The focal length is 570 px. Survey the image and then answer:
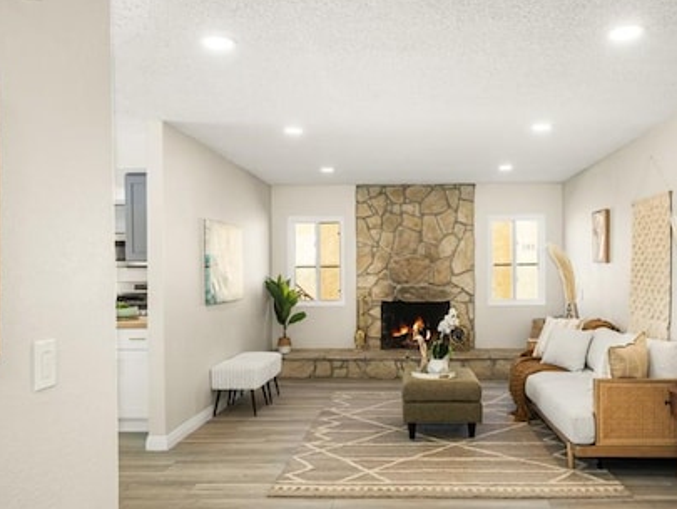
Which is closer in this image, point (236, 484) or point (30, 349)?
point (30, 349)

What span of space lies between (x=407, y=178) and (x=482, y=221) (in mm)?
1281

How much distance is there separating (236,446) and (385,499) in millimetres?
1606

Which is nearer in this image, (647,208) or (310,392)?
(647,208)

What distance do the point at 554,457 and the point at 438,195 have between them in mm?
4489

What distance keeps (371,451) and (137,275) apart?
3507 millimetres

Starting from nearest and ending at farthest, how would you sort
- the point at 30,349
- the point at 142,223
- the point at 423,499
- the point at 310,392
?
1. the point at 30,349
2. the point at 423,499
3. the point at 142,223
4. the point at 310,392

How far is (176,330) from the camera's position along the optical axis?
4764mm

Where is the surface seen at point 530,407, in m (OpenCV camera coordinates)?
(1.77, 1.41, 5.04)

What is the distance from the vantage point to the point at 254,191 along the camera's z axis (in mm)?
7224

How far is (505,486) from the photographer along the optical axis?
11.2ft

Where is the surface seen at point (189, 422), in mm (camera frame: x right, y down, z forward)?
(-1254, 1439, 4957)

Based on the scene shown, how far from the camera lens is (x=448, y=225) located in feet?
25.4

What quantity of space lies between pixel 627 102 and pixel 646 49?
3.38ft

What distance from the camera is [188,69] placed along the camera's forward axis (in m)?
3.43

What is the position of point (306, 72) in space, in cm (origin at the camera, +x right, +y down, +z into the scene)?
(-17, -105, 340)

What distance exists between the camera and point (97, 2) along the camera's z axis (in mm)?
1678

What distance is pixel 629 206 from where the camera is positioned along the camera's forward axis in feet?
16.6

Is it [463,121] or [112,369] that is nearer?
[112,369]

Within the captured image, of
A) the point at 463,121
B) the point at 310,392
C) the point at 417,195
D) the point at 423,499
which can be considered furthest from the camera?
the point at 417,195

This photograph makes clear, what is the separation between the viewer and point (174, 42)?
3.03 meters

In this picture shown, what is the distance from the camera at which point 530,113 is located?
4.12m

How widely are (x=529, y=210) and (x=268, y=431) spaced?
4.74 meters
